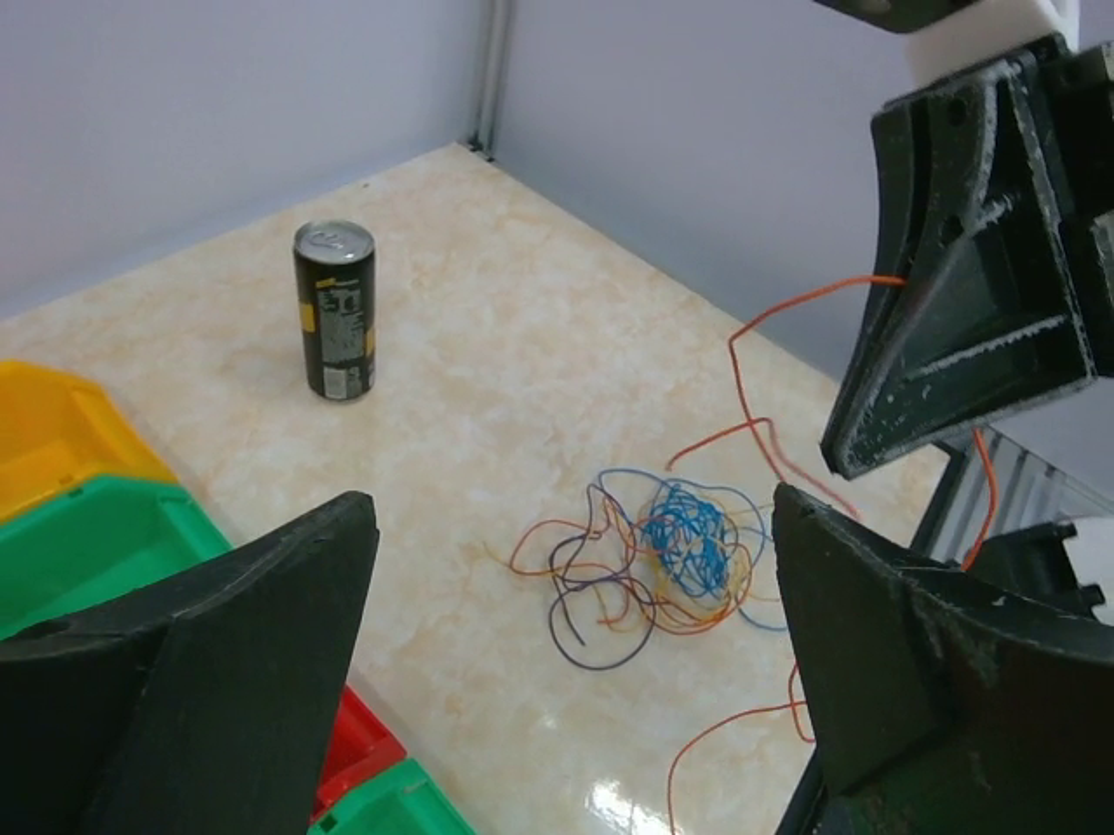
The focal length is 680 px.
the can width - 53 millimeters
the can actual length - 146 millimeters
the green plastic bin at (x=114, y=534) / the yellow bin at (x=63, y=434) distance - 119 millimeters
